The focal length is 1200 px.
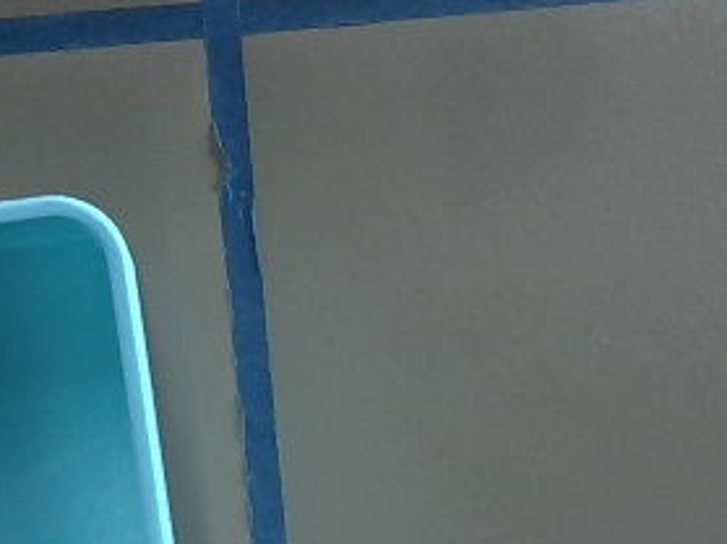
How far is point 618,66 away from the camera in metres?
0.349

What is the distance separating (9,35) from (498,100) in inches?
5.47

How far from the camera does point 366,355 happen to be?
1.142 ft

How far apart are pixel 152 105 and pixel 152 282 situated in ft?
0.164

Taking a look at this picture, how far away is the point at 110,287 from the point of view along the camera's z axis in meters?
0.335

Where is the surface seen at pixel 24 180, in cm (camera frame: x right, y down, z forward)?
(-9.5, -2.6, 33.5)

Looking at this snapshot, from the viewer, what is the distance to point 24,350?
1.096 ft

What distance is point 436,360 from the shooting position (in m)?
0.350

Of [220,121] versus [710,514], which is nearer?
[220,121]

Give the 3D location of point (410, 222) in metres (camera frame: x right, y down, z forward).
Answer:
(0.013, -0.014, 0.347)

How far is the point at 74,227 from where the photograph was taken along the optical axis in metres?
0.334

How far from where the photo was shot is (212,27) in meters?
0.337

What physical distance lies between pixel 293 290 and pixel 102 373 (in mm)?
59

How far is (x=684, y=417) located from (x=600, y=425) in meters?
0.025

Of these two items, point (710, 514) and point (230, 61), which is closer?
point (230, 61)

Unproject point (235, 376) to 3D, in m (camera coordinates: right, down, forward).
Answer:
(-0.037, 0.030, 0.345)

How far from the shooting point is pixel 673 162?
0.353 m

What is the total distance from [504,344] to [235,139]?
9.8 centimetres

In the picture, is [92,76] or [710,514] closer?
[92,76]

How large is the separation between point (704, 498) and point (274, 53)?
0.181 m

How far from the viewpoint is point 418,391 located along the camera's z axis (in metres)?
0.350
